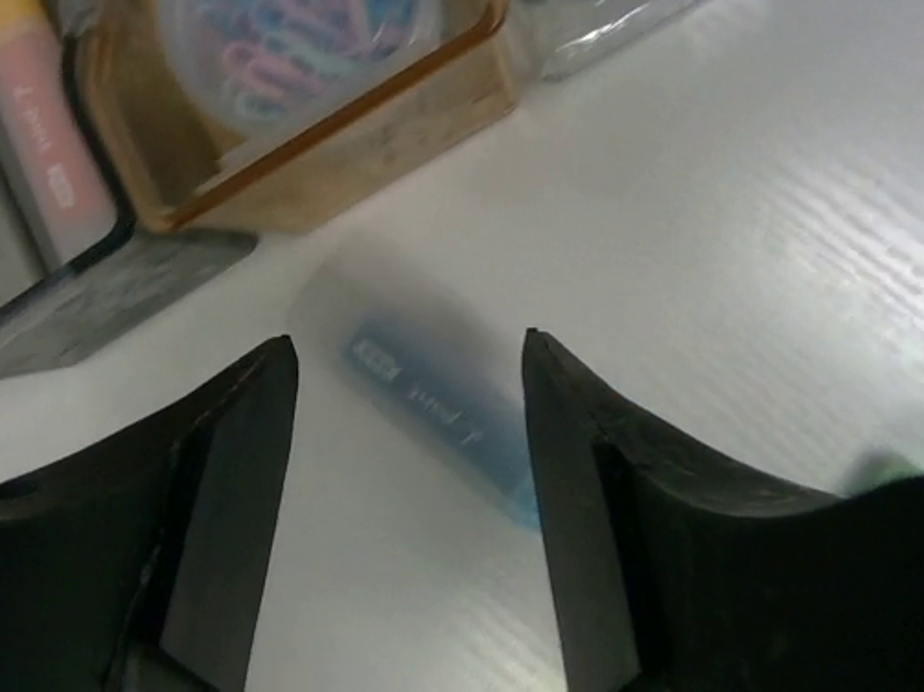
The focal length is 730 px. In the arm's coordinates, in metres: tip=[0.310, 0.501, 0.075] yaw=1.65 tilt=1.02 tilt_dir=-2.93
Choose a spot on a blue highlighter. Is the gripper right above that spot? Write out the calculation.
Blue highlighter: at (453, 405)
Spot straight below the gripper: (448, 349)
Gap right in the picture: about 0.003 m
Gap up in the picture: about -0.013 m
Picture right, in the arm's axes = (cos(yaw), sin(yaw)) = (cos(1.65), sin(1.65)) = (-0.079, 0.997)
Picture up, in the arm's axes = (-sin(yaw), cos(yaw)) = (-0.997, -0.079)
Move = gap right * picture right + gap up * picture up = 0.003 * (-0.079, 0.997) + (-0.013) * (-0.997, -0.079) = (0.013, 0.004) m
Goal = tip + move = (0.310, 0.501) + (0.013, 0.004) = (0.323, 0.505) m
Length of the move = sqrt(0.013^2 + 0.004^2) = 0.014 m
Lined up (within 0.02 m)? 0.014 < 0.02, so yes
